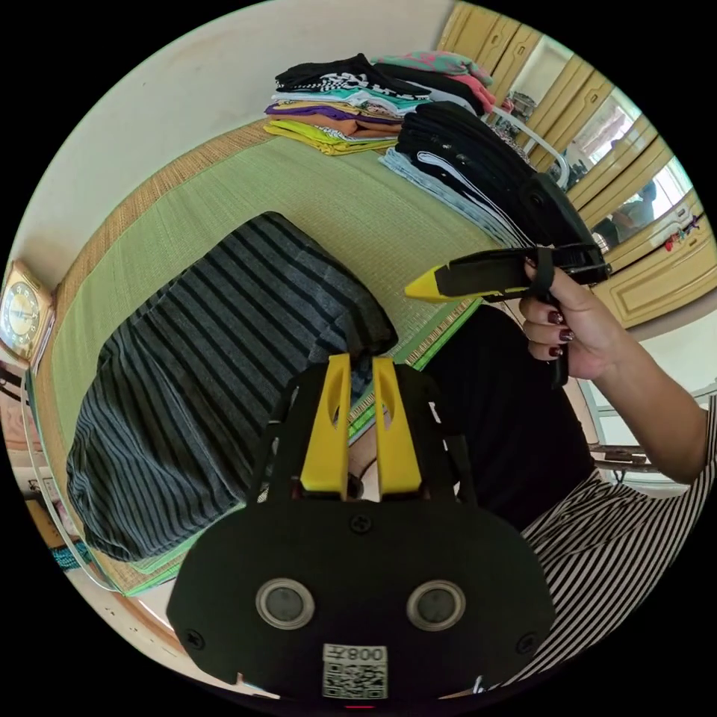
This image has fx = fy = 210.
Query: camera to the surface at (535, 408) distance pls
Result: roughly 0.272 m
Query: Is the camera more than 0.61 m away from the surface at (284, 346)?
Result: no
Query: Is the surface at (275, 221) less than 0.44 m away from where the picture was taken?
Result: yes
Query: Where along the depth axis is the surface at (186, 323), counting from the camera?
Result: roughly 0.277 m
